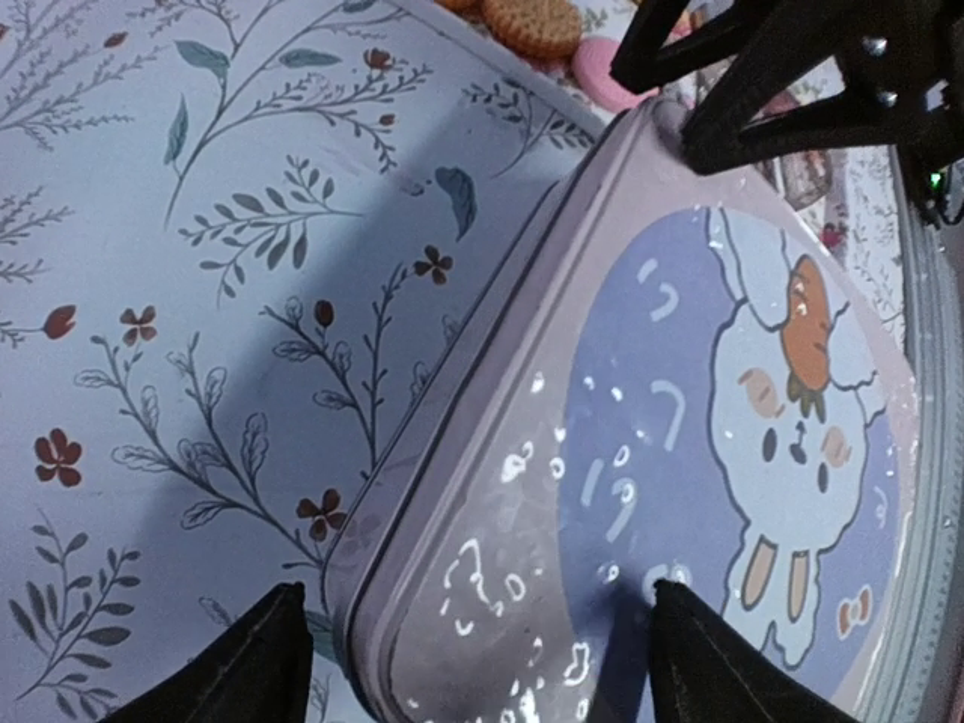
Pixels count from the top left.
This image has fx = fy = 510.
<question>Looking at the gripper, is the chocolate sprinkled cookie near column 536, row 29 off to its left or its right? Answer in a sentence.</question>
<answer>With respect to the fingers, the chocolate sprinkled cookie near column 536, row 29 is located on the right.</answer>
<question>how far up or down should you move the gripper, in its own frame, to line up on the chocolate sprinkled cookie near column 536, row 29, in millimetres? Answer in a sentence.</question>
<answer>In the end effector's frame, the vertical correction needed to align with the chocolate sprinkled cookie near column 536, row 29 is 131 millimetres up.</answer>
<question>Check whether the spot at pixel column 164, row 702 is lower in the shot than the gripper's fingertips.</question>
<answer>Yes.</answer>
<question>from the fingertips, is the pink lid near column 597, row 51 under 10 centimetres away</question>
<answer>no</answer>
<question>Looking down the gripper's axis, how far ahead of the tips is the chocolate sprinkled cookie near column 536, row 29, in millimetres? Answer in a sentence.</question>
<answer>To be level with the chocolate sprinkled cookie near column 536, row 29, the gripper must still advance 165 millimetres.</answer>
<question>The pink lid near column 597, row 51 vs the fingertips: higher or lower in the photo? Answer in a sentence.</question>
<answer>In the photo, the pink lid near column 597, row 51 appears higher than the fingertips.</answer>
